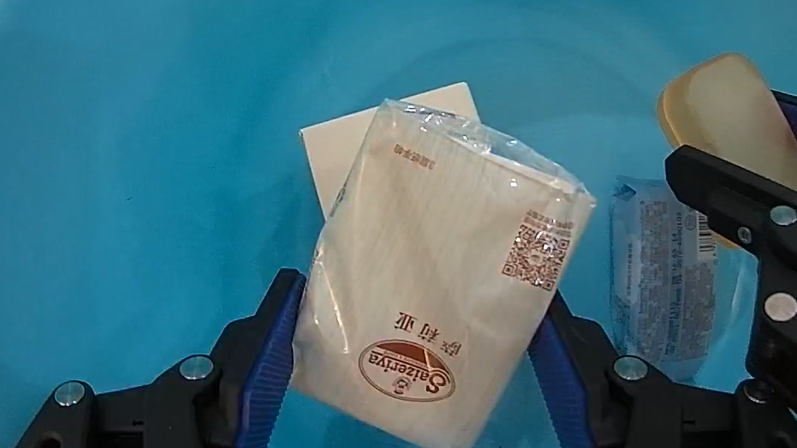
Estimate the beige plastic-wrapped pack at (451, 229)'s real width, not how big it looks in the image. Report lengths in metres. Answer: 0.054 metres
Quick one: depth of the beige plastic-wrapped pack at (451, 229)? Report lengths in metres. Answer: 0.100 metres
